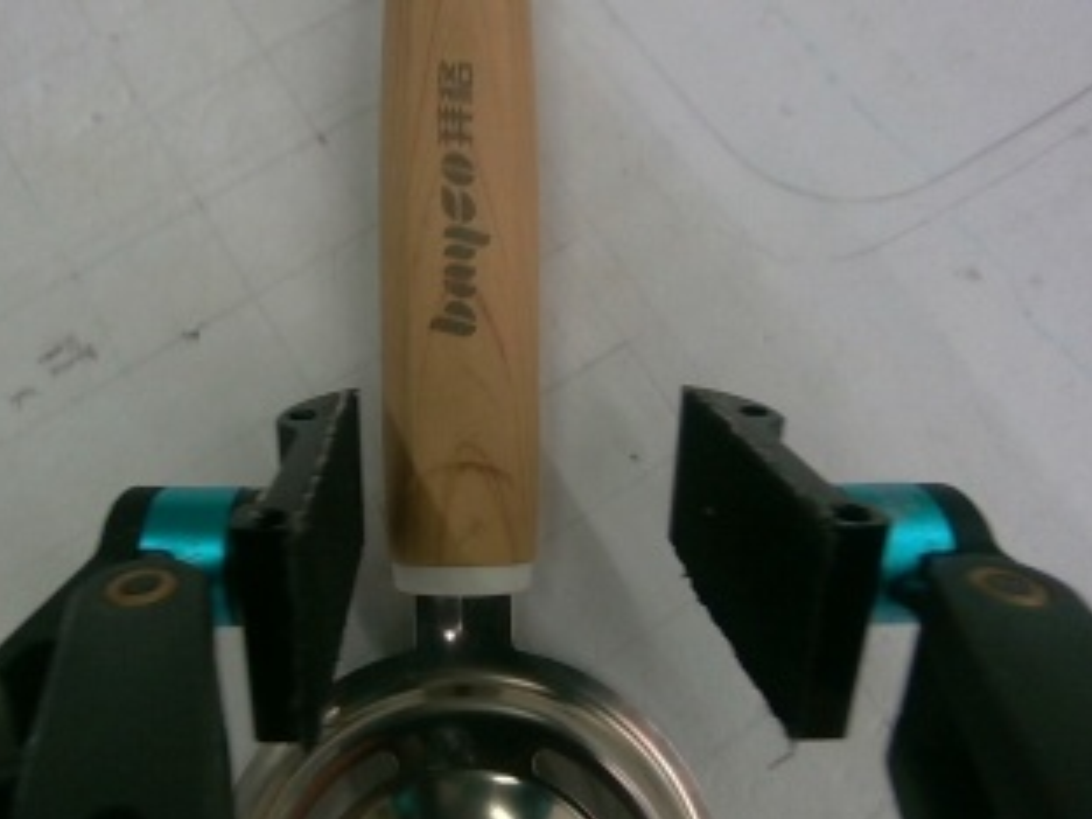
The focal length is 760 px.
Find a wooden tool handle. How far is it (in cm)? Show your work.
Location: (460, 166)
Edge pixels: (383, 297), (537, 297)
Size in the image = 537 - 383 = 154 px
Actual size: about 2.1 cm
Distance = focal length * actual size / size in the image = 760 * 2.1 / 154 = 10.4 cm
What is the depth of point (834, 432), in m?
0.12
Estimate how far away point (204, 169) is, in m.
0.13
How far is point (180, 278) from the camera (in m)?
0.13
